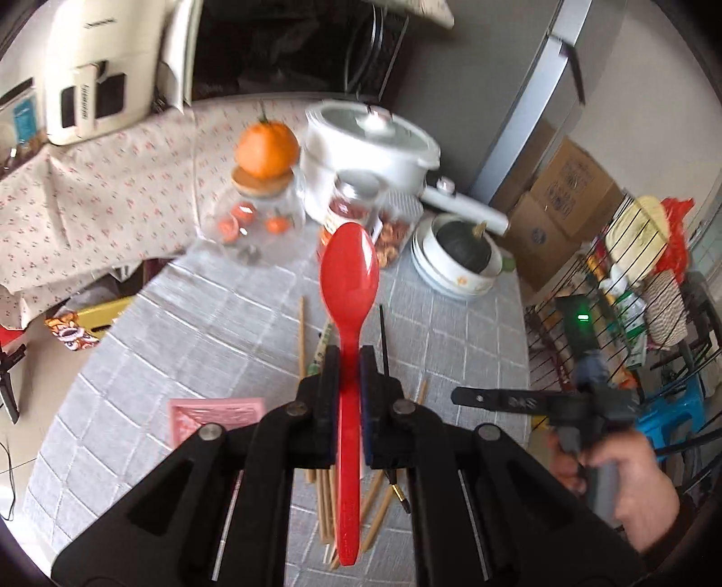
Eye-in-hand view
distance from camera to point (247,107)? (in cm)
About 42.5 centimeters
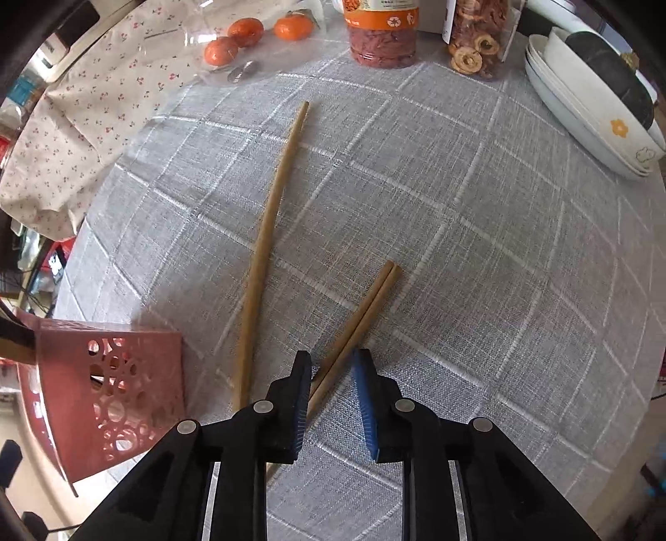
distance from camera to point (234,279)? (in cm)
About 13.8 centimeters
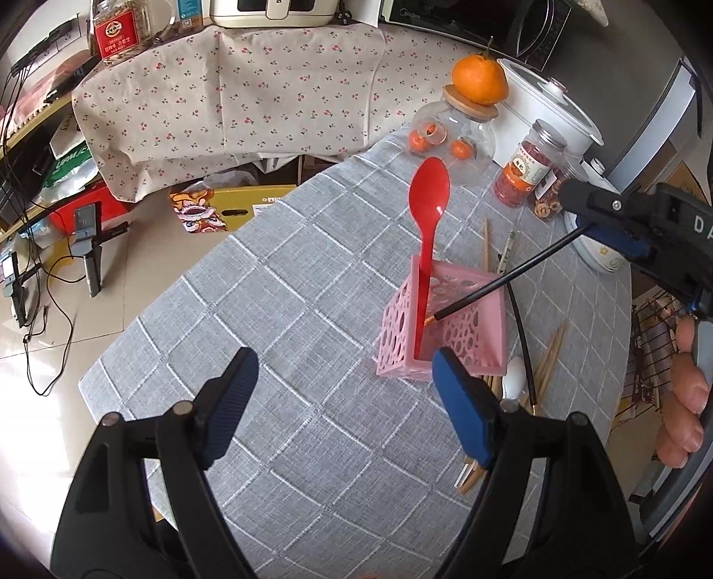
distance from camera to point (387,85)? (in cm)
About 45.3 centimeters
